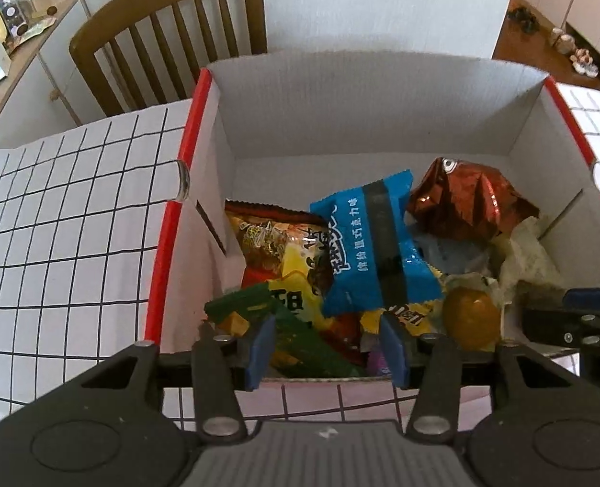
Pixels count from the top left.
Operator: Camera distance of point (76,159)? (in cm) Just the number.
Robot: 34.9
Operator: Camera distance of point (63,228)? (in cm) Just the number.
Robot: 30.6
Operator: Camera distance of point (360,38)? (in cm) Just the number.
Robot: 96.1
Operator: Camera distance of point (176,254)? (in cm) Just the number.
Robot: 17.6
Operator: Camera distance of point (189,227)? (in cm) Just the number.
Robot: 19.8
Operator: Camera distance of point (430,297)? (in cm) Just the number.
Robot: 19.0
